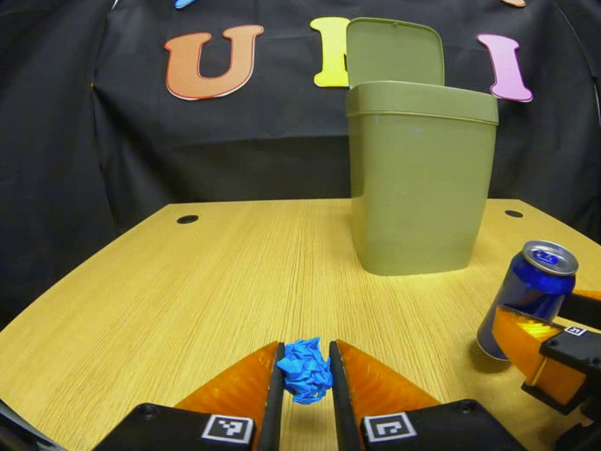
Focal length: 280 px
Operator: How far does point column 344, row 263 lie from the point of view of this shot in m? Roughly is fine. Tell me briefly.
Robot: Roughly 0.40 m.
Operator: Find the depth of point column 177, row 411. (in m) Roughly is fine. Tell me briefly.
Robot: 0.06 m, roughly.
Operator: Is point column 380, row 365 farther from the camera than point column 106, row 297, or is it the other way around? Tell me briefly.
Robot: Looks like point column 106, row 297.
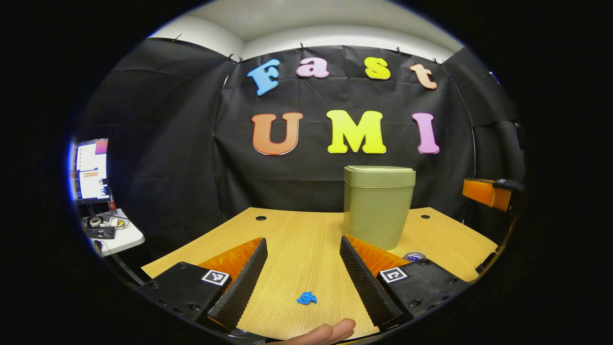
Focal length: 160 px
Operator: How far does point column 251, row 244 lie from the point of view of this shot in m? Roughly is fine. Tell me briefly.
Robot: Roughly 0.12 m.
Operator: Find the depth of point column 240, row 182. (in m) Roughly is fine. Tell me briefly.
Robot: 0.85 m, roughly.
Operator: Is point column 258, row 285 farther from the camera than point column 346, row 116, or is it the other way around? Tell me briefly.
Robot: Looks like point column 346, row 116.
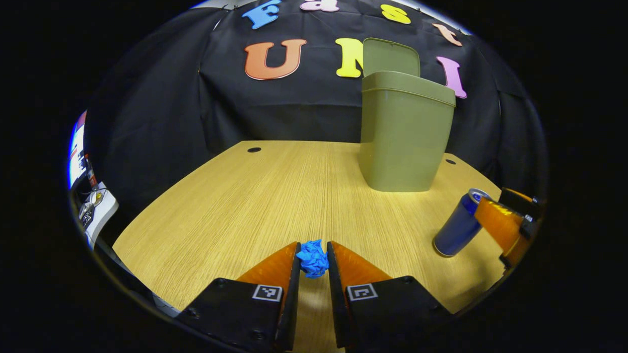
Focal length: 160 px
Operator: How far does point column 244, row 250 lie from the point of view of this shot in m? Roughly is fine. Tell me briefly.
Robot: Roughly 0.18 m.
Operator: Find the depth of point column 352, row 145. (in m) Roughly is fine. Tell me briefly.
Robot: 0.62 m, roughly.
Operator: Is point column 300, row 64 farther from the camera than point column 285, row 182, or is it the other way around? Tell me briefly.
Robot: Looks like point column 300, row 64.
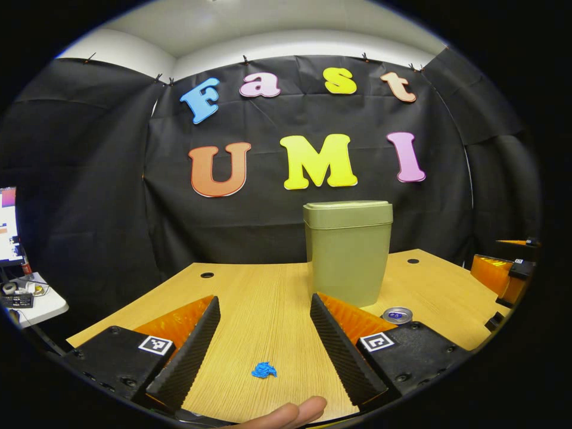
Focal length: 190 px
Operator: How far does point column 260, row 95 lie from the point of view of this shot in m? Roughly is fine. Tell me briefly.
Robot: Roughly 0.82 m.
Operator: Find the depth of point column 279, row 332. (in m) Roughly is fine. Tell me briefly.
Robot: 0.32 m, roughly.
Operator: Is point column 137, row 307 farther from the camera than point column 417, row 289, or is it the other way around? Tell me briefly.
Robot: Looks like point column 417, row 289.
